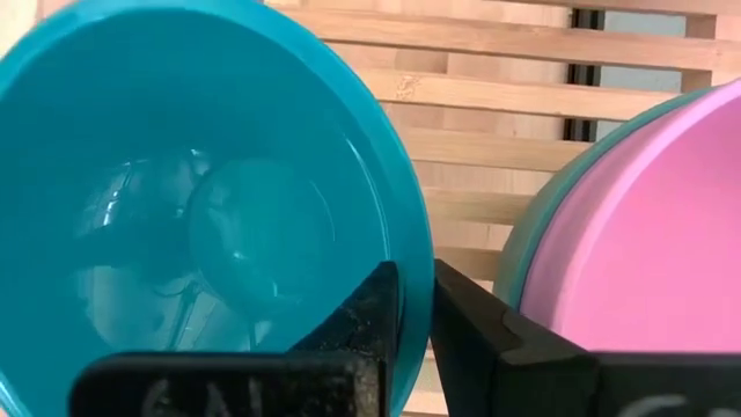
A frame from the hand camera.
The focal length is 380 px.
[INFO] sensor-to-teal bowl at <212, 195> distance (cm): 13.7
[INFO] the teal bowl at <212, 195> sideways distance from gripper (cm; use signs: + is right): -7.0
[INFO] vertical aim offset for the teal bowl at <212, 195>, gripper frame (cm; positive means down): -1.3
